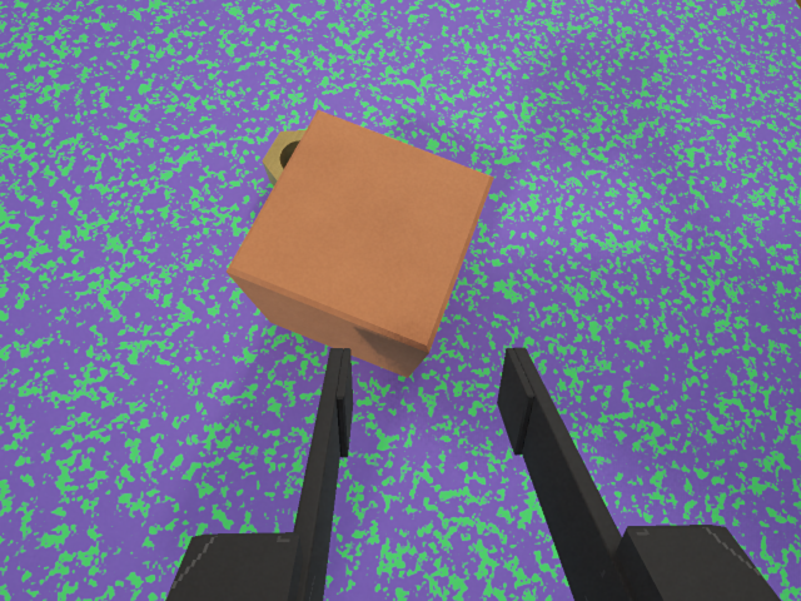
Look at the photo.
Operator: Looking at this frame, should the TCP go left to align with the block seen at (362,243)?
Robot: yes
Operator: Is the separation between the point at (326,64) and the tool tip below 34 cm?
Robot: yes
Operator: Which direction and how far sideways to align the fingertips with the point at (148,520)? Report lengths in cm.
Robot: 8.6 cm left
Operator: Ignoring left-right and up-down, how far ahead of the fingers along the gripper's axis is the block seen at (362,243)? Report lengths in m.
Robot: about 0.022 m
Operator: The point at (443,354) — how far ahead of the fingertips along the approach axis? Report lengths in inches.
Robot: about 1.8 in
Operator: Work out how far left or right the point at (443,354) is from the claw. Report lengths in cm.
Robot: 1.1 cm right
